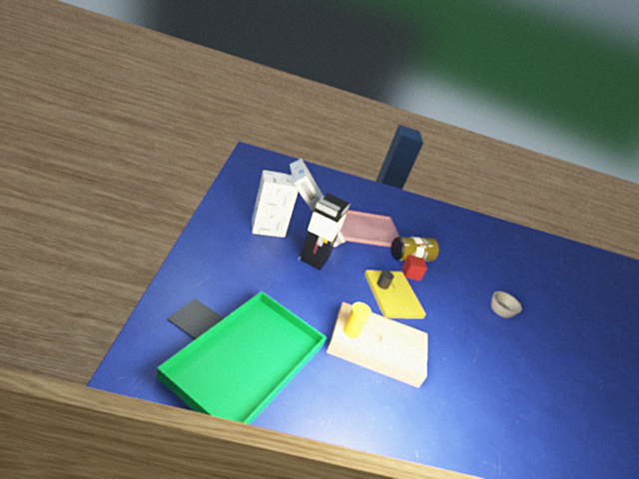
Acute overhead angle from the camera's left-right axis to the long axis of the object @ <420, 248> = 17 degrees
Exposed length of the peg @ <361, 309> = 6 cm
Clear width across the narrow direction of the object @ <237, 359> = 16 cm
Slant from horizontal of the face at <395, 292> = 1 degree
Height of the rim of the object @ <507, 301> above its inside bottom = 3 cm
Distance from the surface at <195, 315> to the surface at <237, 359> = 13 cm
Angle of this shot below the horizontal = 34 degrees
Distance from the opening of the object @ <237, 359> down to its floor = 2 cm
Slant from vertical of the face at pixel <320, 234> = 0 degrees
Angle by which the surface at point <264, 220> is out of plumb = 0 degrees
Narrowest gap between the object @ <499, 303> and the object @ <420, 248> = 17 cm
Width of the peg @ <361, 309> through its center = 4 cm
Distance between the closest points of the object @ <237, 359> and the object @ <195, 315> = 1 cm
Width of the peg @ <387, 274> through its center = 3 cm
